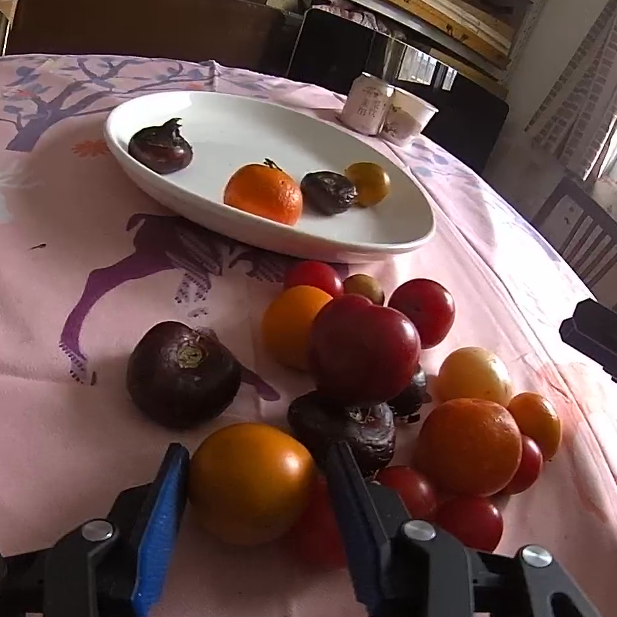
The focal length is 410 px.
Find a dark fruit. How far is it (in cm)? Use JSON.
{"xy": [183, 377], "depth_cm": 14.0}
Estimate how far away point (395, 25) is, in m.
1.08
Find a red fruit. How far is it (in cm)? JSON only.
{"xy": [421, 300], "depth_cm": 19.9}
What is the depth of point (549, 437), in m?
0.17
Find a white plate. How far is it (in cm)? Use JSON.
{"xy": [231, 131], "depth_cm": 33.4}
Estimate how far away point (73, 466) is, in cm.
12.4
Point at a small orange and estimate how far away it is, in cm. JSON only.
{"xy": [264, 191], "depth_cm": 20.5}
